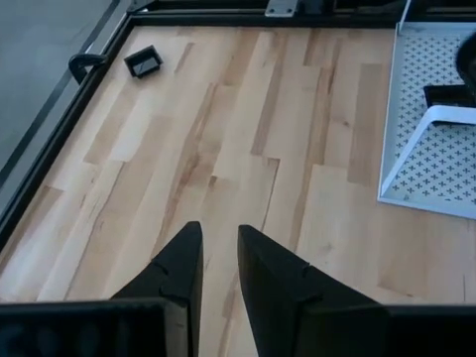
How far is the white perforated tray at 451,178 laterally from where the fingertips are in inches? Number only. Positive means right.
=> 11.7
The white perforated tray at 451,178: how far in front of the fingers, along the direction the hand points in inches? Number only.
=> 10.3
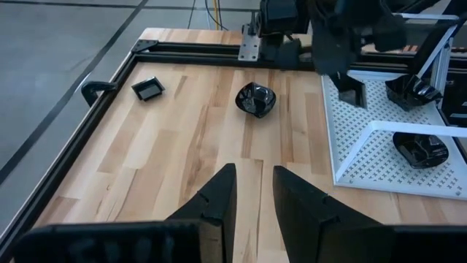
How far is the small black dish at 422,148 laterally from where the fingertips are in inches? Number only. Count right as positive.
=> 12.5
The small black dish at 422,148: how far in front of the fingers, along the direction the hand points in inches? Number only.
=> 11.1
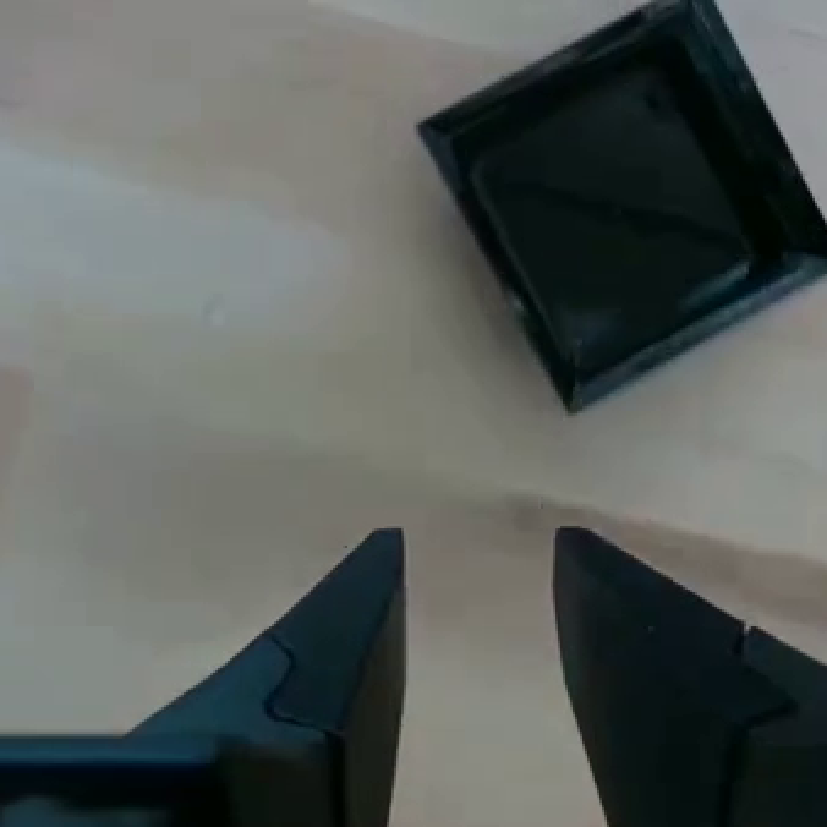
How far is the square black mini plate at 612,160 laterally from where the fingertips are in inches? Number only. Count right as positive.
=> 1.1
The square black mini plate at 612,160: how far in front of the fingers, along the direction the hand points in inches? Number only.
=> 3.0
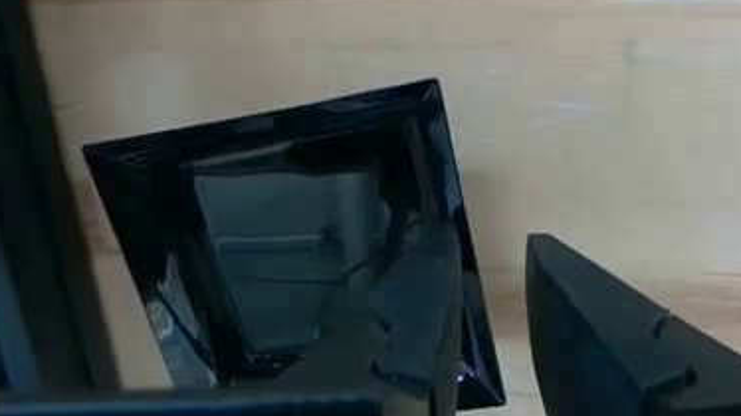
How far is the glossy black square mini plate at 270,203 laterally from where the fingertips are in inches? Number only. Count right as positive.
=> -1.6
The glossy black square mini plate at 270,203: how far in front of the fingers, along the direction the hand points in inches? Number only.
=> 0.3
